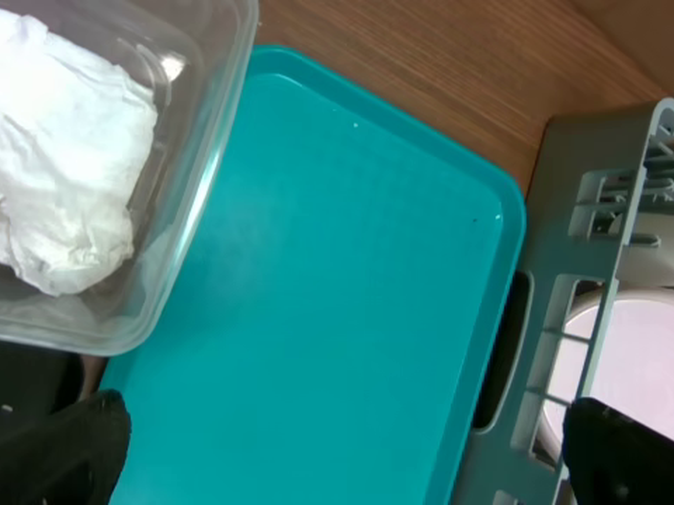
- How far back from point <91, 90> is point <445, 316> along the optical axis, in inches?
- Approximately 6.2 inches
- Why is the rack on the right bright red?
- It isn't red; the rack on the right is a grey-green colour.
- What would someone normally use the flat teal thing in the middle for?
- It looks like a tray, which is normally used for carrying or serving food and dishes.
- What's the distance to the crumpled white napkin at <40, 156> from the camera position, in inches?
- Approximately 9.4 inches
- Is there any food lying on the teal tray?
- No, there isn't.
